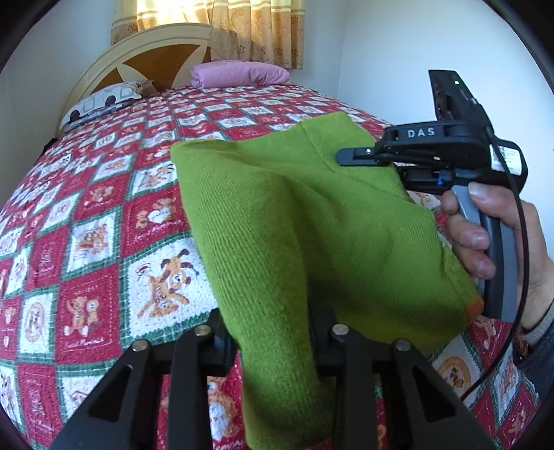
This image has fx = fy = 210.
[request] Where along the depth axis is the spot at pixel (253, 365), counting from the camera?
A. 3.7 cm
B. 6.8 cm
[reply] B.
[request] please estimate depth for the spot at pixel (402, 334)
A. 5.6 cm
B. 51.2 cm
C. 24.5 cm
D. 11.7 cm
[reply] D.
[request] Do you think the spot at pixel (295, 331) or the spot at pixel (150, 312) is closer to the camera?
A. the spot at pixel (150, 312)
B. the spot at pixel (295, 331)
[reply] B.
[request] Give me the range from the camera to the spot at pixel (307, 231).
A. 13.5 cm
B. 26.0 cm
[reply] A.
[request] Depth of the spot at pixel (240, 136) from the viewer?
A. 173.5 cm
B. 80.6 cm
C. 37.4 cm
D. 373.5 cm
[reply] C.
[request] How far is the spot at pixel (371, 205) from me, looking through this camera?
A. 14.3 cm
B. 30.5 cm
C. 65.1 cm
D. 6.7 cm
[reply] A.
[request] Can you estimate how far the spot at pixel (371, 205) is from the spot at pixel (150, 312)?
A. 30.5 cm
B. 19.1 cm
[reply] B.
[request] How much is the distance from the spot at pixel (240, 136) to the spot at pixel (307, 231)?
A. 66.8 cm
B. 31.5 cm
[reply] B.
